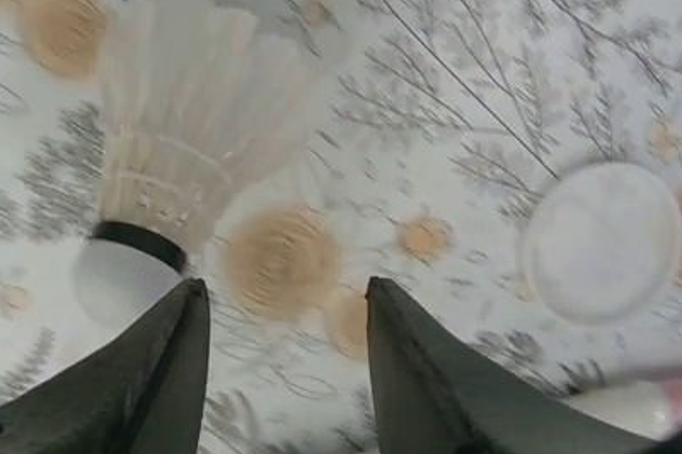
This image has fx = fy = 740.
Input: how wide would u say the round white lid at pixel (606,226) is
Reply in plain English.
Output: Somewhere near 6.6 cm.
Input: How far from the white shuttlecock at pixel (239,133) is the round white lid at pixel (606,226)? Reply in plain English.
Output: I get 15.9 cm.
Input: Checking: how far is the round white lid at pixel (606,226) from my camera right now? Reply in plain English.
Output: Close to 28.4 cm.
Input: Guess how far the white shuttlecock at pixel (239,133) is from the lens. Reply in plain English.
Output: Roughly 20.7 cm.
